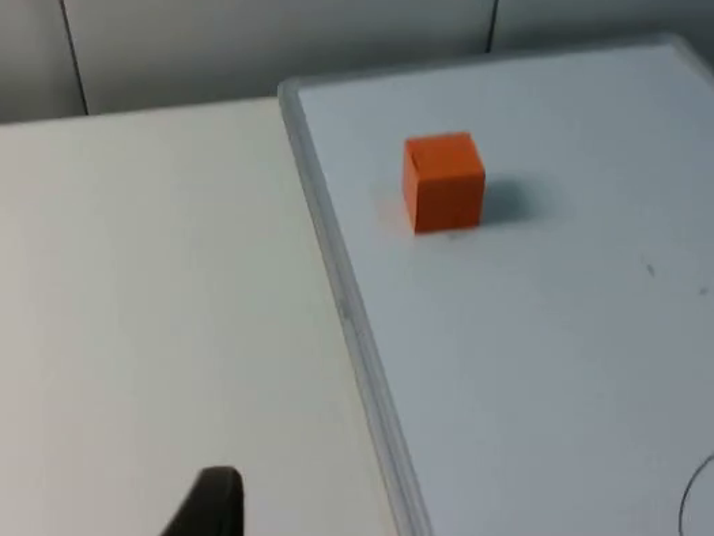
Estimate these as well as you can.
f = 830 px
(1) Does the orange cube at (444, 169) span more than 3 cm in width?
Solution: Yes
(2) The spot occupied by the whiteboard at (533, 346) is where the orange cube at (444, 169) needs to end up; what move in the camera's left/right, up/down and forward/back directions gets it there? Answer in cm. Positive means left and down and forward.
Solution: (-4.9, 12.3, -4.9)
